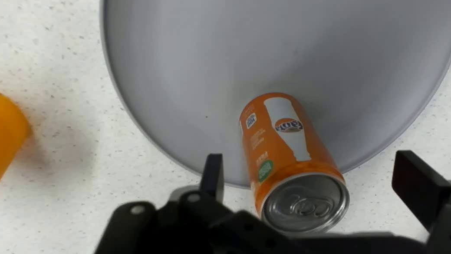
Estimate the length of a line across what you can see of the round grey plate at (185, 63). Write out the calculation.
Physical size ≈ 26.3 cm
Edges: (112, 81), (441, 81)
Size in pixels = 441 - 112 = 329 px
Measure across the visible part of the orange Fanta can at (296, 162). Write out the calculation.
Physical size ≈ 5.3 cm
Edges: (248, 173), (329, 155)
Size in pixels = √((329 - 248)² + (173 - 155)²) = 83 px
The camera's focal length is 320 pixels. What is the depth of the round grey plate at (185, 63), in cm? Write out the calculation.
Distance from the camera = focal length · physical size / size in pixels = 320 · 26.3 / 329 = 25.6 cm
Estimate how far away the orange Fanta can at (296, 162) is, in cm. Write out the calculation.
Distance from the camera = focal length · physical size / size in pixels = 320 · 5.3 / 83 = 20.4 cm
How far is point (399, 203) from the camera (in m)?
0.356
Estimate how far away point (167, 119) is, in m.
0.256
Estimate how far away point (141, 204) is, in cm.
10.9
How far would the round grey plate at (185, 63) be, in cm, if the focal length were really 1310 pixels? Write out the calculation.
Distance from the camera = focal length · physical size / size in pixels = 1310 · 26.3 / 329 = 104.7 cm
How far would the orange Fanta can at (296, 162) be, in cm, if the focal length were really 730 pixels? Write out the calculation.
Distance from the camera = focal length · physical size / size in pixels = 730 · 5.3 / 83 = 46.6 cm
